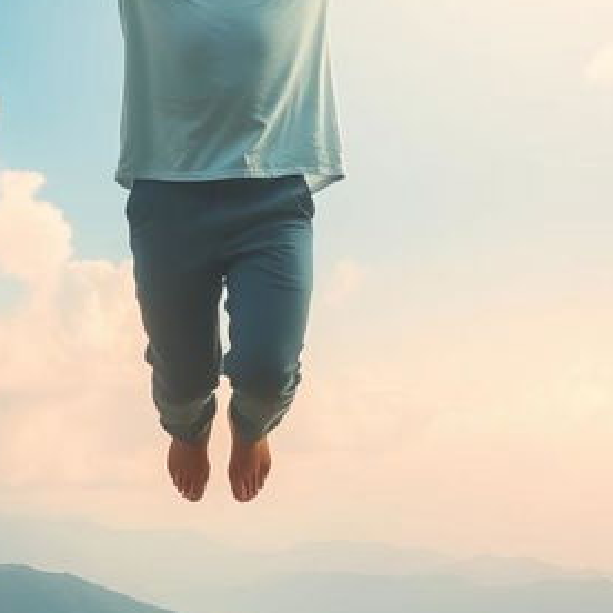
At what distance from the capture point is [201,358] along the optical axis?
4.86 meters

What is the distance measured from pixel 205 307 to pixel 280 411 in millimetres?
702

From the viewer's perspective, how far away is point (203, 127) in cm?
433

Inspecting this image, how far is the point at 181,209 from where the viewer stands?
442 centimetres

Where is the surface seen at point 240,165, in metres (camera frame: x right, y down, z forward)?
(-0.25, -0.54, 4.30)

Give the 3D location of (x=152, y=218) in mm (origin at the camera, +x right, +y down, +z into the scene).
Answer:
(-614, -350, 4455)

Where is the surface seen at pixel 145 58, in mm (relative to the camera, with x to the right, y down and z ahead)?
(-638, -981, 4422)

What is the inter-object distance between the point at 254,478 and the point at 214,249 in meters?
1.52

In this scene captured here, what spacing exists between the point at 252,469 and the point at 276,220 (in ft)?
5.08

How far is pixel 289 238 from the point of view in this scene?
446 cm

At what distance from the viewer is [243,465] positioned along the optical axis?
5.50 metres

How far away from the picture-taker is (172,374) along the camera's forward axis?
16.3 feet

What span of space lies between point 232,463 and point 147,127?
6.16 ft

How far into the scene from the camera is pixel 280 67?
4.37 m

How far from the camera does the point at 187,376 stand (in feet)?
16.3

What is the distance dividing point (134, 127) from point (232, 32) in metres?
0.54

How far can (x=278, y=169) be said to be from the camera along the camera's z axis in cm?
437
